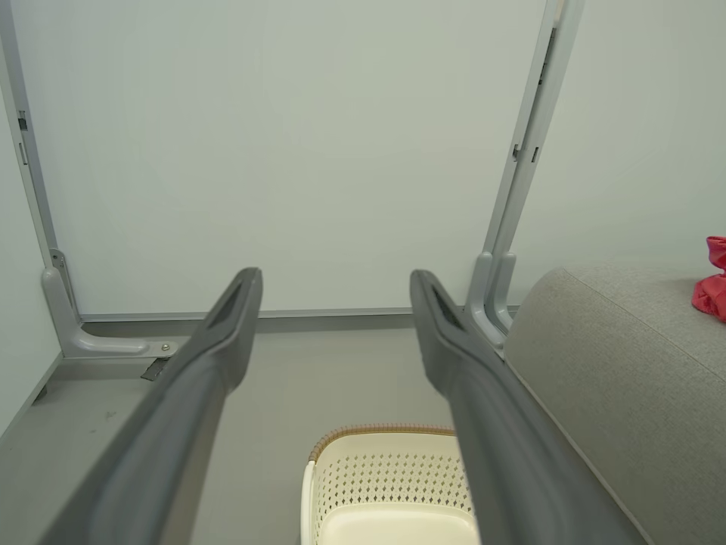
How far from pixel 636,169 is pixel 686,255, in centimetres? Approximately 37.3 centimetres
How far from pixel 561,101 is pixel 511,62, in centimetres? Approximately 15.0 centimetres
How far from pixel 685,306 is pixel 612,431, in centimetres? Approximately 19.9 centimetres
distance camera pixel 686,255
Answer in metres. Approximately 1.116 metres
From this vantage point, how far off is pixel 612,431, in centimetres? Approximately 52.8 centimetres
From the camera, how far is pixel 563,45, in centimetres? Approximately 76.0 centimetres
